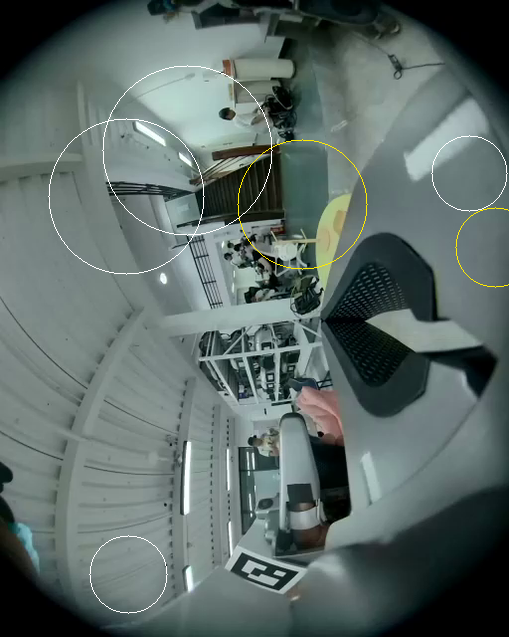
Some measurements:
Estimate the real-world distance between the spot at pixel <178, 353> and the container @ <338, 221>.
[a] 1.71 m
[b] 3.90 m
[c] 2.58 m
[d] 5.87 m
c
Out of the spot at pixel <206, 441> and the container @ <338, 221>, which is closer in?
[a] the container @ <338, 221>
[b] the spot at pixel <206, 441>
a
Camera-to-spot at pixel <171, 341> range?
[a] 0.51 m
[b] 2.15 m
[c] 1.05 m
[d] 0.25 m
b
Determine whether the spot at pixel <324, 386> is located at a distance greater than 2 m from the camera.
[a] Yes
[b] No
a
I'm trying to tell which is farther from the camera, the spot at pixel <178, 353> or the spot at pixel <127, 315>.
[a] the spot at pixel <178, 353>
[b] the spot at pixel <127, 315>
a
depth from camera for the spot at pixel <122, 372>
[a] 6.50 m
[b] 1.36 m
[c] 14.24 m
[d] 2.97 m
b
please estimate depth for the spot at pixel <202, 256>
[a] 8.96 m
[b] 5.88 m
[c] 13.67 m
b
